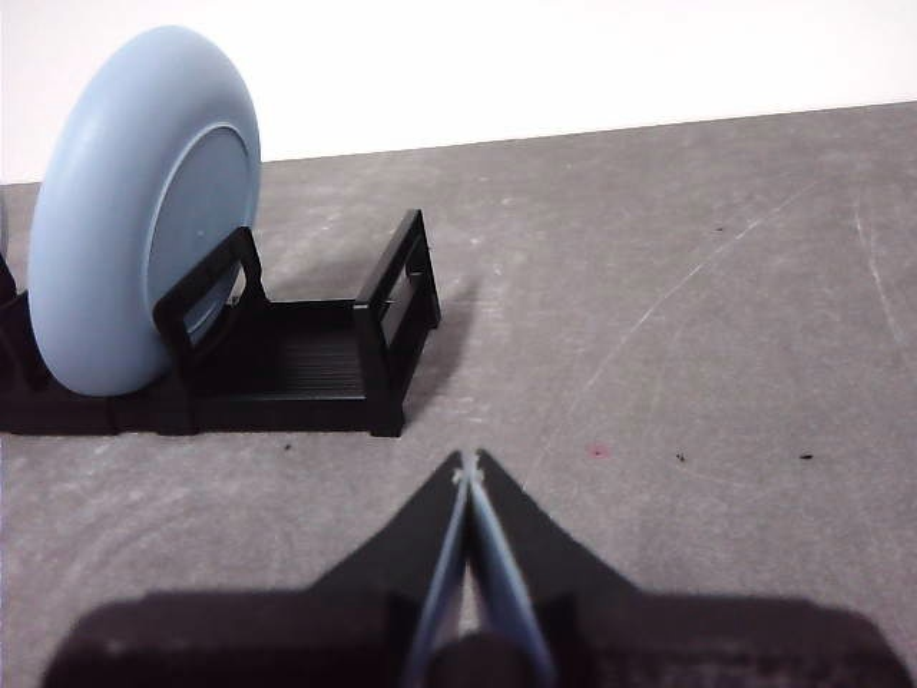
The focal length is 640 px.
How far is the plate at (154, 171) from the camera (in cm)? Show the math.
Actual size: about 17.3 cm
Edge pixels: (45, 362), (227, 58)
Size in the image = sqrt((227 - 45)^2 + (362 - 58)^2) = 354 px
Distance = focal length * actual size / size in the image = 640 * 17.3 / 354 = 31.3 cm
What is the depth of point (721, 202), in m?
0.527
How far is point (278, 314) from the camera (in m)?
0.434
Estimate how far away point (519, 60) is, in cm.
72.2
